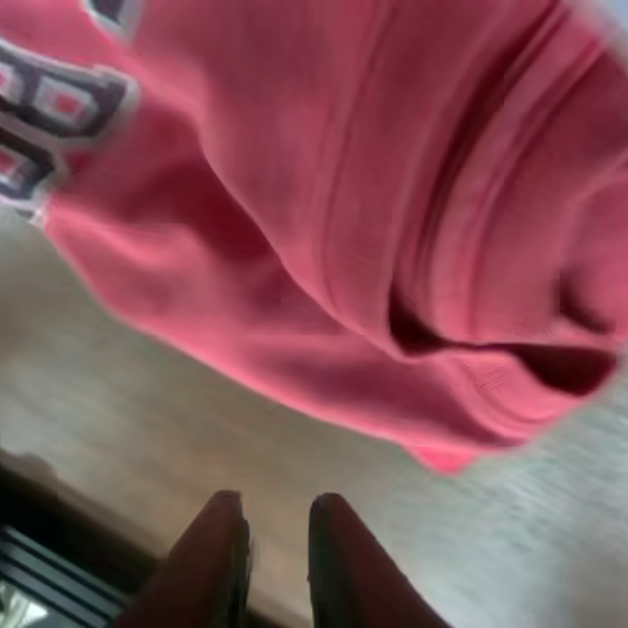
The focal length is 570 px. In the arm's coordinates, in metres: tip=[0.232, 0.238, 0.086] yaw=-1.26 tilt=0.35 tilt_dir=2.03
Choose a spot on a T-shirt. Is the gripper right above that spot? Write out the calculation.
T-shirt: at (464, 260)
Spot straight below the gripper: (356, 348)
Error right in the picture ≈ 0.022 m
Error up in the picture ≈ 0.033 m
Picture right, in the arm's axes = (cos(yaw), sin(yaw)) = (cos(-1.26), sin(-1.26)) = (0.306, -0.952)
Picture up, in the arm's axes = (-sin(yaw), cos(yaw)) = (0.952, 0.306)
Move = error right × picture right + error up × picture up = 0.022 × (0.306, -0.952) + 0.033 × (0.952, 0.306) = (0.038, -0.011) m
Target = tip + move = (0.232, 0.238) + (0.038, -0.011) = (0.270, 0.227) m
Length of the move = √(0.038² + (-0.011)²) = 0.040 m
Lined up (within 0.02 m)? 0.040 ≥ 0.02, so no
